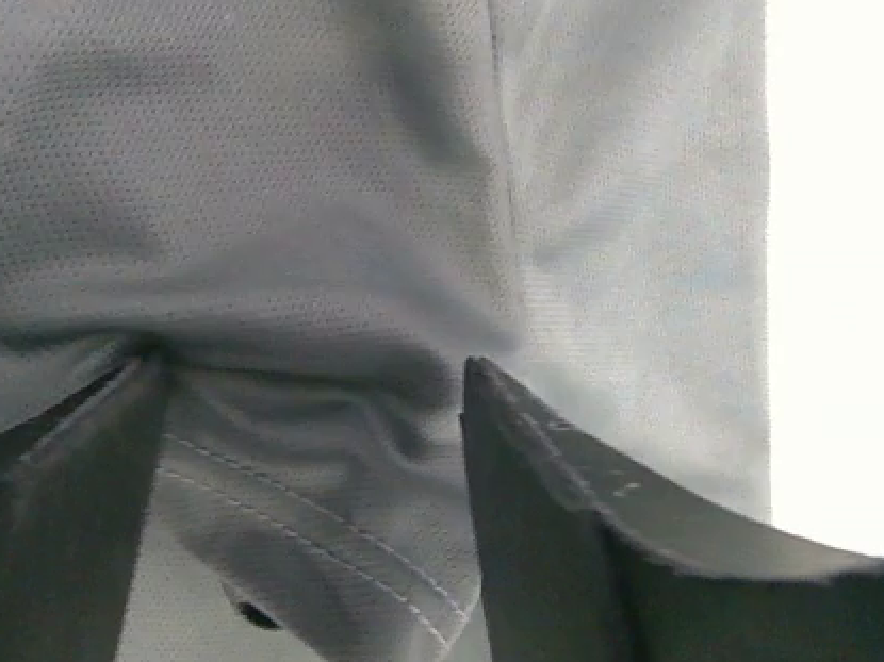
how far is the grey cloth located at <324, 77> in front of gripper along the direction its pointing
Answer: 0.038 metres along the approach axis.
